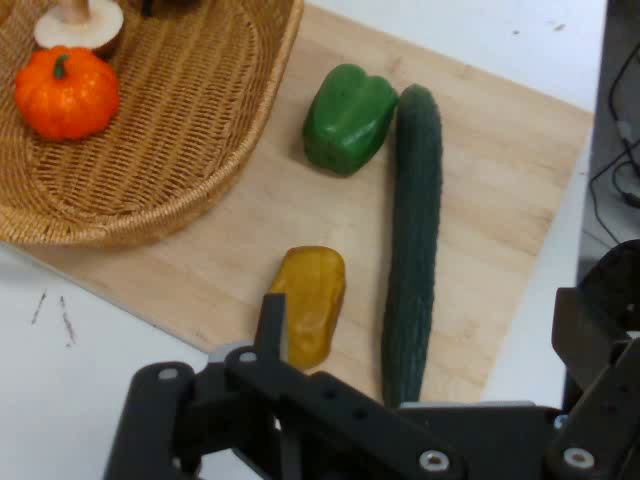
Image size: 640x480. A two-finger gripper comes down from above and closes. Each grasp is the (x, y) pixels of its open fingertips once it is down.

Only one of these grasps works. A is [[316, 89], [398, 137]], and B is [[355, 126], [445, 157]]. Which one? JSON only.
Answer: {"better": "A", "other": "finger_hits_object"}

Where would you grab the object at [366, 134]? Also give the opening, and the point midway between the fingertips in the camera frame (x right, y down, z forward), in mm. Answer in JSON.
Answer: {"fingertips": [[304, 107], [394, 142]], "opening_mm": 84, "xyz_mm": [24, -98, 517]}

